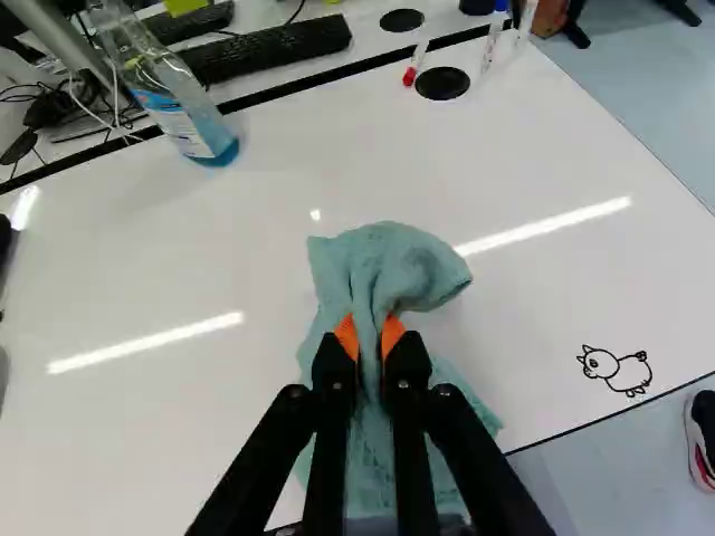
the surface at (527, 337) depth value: 10.5 inches
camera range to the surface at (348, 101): 17.8 inches
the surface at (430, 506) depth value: 3.2 inches
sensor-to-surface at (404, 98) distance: 17.3 inches
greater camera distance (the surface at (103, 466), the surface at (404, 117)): the surface at (404, 117)
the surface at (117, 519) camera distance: 9.2 inches
